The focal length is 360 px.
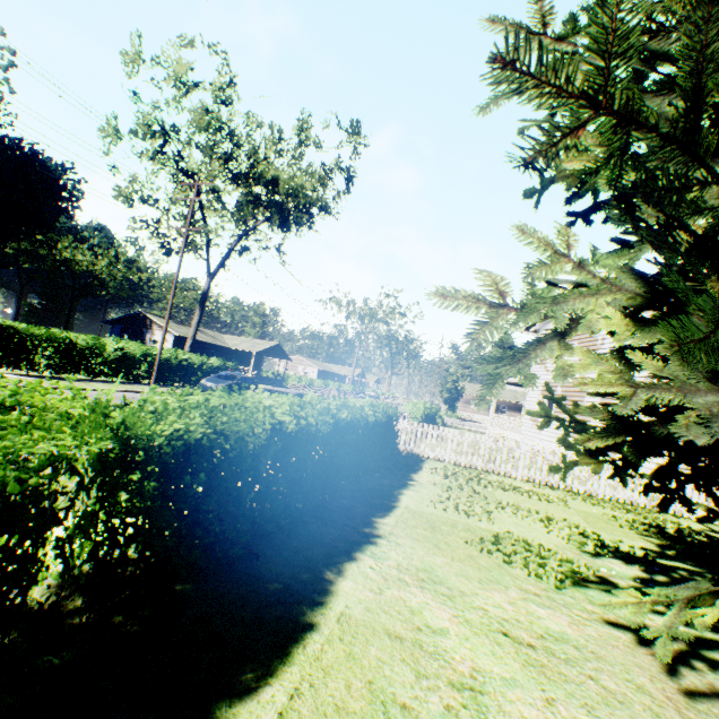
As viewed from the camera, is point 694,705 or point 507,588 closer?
point 694,705

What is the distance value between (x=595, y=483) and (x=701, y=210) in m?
12.6

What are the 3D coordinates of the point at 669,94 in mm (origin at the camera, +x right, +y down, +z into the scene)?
(3110, -2655, 3635)

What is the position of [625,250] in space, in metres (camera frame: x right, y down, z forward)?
(2.64, -1.08, 3.60)

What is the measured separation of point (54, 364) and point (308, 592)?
770 inches

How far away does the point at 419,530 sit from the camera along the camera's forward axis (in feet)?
20.2

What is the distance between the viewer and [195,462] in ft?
10.3

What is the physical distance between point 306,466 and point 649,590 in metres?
4.37

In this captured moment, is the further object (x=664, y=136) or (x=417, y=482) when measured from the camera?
(x=417, y=482)

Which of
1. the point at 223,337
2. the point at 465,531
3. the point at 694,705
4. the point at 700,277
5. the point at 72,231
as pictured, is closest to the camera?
the point at 700,277

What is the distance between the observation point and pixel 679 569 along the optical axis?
21.7 feet

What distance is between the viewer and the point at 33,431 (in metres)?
2.18

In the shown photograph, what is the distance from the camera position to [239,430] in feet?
12.1

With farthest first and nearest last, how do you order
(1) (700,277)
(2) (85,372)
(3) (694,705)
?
(2) (85,372) > (3) (694,705) > (1) (700,277)

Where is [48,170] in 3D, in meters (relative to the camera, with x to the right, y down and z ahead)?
(-37.61, -22.85, 43.58)

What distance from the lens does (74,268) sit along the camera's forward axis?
6528 centimetres

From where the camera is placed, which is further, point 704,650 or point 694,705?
point 704,650

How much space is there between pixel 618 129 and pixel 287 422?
432cm

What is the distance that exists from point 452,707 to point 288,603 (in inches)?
65.2

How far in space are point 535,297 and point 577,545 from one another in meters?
5.57

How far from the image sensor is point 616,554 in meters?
6.79

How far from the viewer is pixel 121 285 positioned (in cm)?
7766

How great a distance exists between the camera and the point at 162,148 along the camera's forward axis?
23933 millimetres
